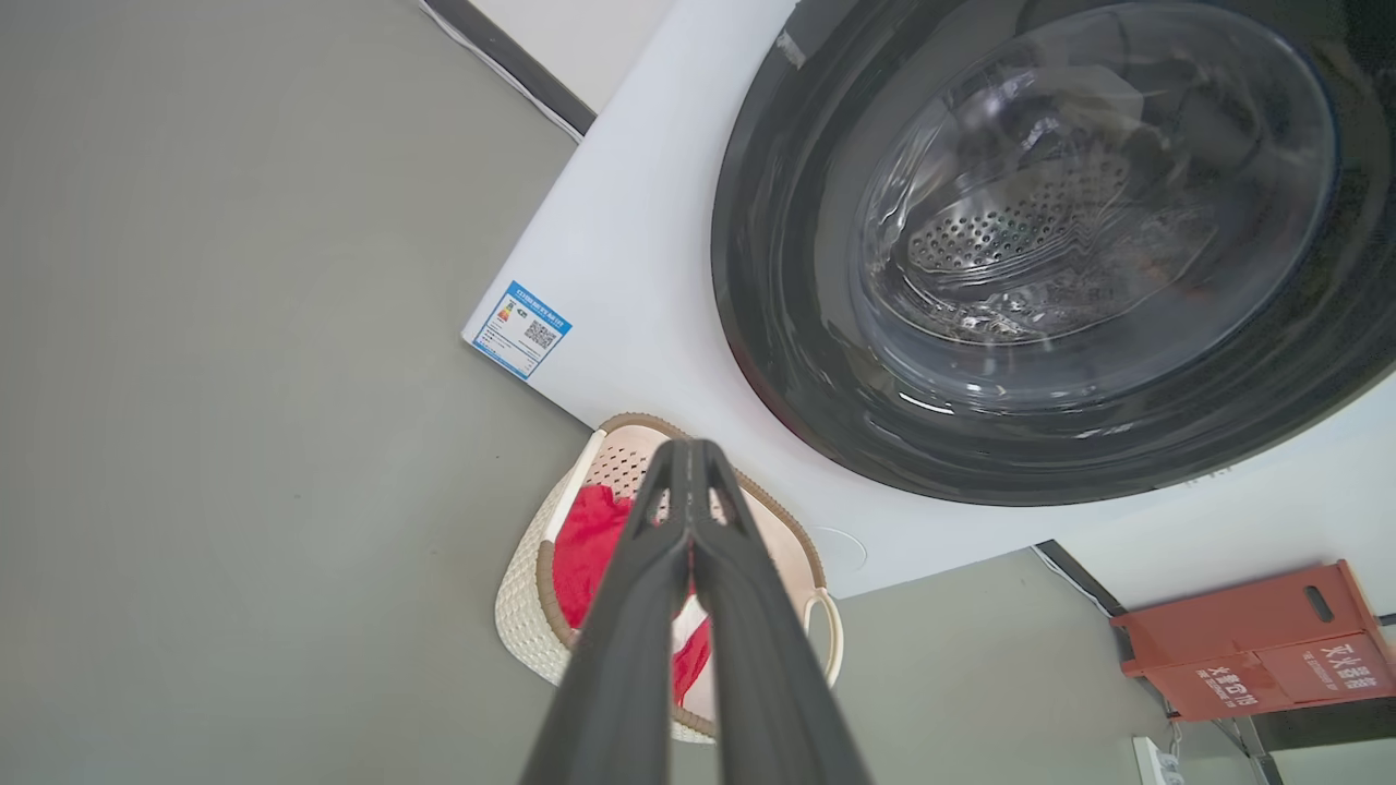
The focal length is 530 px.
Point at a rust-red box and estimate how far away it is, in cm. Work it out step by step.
Pixel: (1253, 642)
Edges: (1241, 584), (1267, 712)
Apparent size = sqrt((1267 - 1241)**2 + (712 - 584)**2) = 131 px
Real size ~ 27.8 cm
Distance = focal length * real size / apparent size = 530 * 27.8 / 131 = 112.5 cm
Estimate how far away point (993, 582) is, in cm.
98.1
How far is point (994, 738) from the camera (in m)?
0.766
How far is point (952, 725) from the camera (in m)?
0.731
